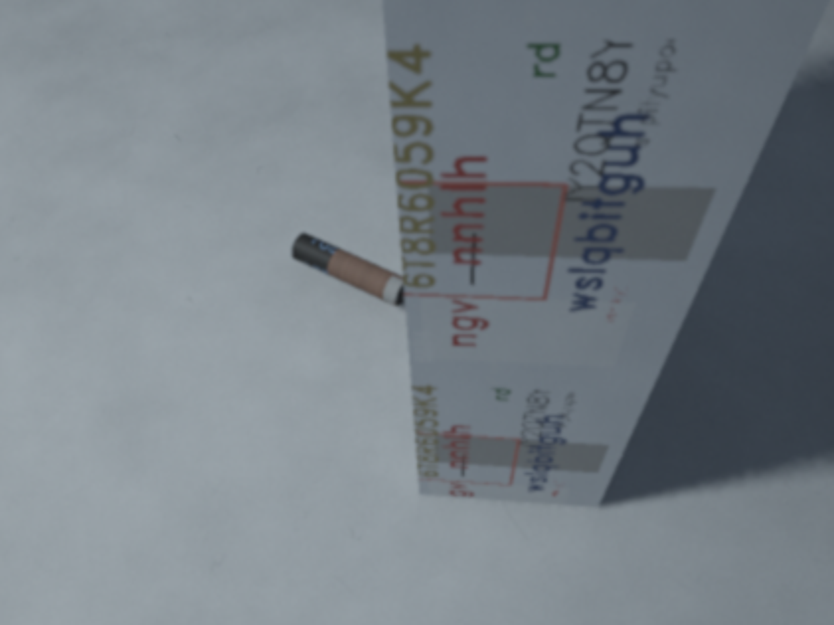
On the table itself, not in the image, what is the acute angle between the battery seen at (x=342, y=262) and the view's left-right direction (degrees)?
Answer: 31
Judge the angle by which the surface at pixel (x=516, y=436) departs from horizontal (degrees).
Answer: 90
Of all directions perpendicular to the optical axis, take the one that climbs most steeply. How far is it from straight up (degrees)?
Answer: 55
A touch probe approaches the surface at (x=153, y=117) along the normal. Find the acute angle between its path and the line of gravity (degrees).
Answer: 0
